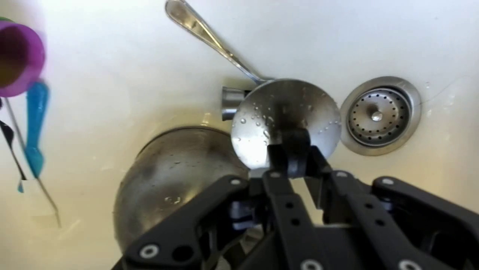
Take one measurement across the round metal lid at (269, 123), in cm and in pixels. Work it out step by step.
True size ≈ 7.5 cm
Opposite edges: (231, 129), (339, 112)
Apparent size = sqrt((339 - 231)^2 + (129 - 112)^2) = 109 px
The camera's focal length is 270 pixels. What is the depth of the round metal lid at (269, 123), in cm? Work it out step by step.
Distance = focal length * true size / apparent size = 270 * 7.5 / 109 = 18.6 cm
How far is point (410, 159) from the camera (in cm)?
38.9
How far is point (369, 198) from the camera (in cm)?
10.2
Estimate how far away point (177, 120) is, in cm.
36.0
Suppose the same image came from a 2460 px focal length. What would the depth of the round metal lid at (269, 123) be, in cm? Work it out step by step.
Distance = focal length * true size / apparent size = 2460 * 7.5 / 109 = 169.3 cm
